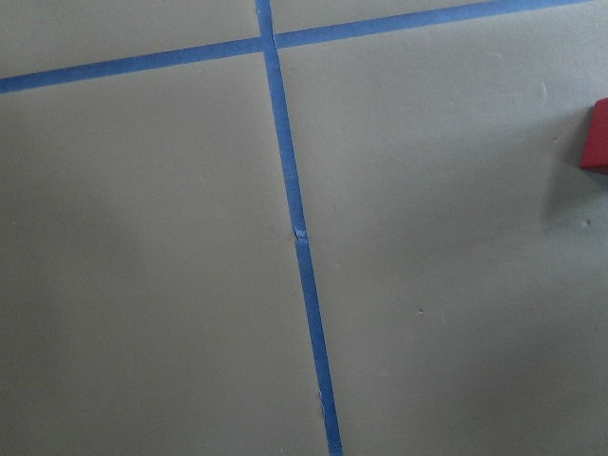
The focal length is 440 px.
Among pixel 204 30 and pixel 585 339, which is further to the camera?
pixel 585 339

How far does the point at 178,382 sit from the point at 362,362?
13.4 cm

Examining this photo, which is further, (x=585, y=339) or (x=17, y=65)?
(x=585, y=339)

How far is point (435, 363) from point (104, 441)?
24.7 cm

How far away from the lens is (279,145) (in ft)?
1.014

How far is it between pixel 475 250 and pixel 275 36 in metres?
0.205

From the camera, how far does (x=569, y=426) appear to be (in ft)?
1.079

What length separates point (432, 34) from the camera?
12.03 inches

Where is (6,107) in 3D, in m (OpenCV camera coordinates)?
(-0.205, -0.085, 0.302)

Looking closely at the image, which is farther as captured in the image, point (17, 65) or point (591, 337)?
point (591, 337)

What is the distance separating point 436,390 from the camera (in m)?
0.324

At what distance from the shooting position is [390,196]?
1.028ft

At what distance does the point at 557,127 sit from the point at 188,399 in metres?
0.328

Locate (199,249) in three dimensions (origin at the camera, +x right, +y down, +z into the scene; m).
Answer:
(-0.075, 0.013, 0.313)

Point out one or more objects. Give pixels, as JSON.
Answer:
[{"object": "red block", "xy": [596, 134]}]

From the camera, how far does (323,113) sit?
308mm

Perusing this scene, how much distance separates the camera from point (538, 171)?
0.314 m

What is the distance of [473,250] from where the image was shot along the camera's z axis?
0.318m
